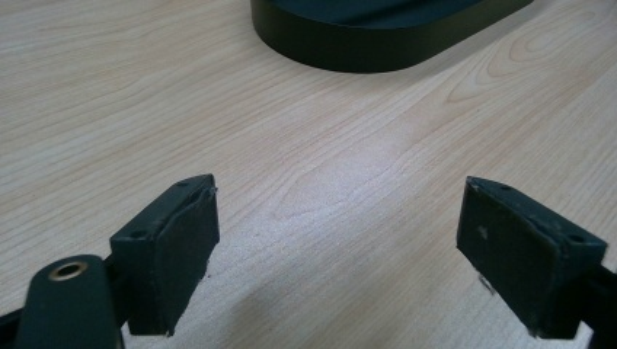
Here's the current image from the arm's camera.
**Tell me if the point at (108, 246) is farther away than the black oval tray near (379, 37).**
no

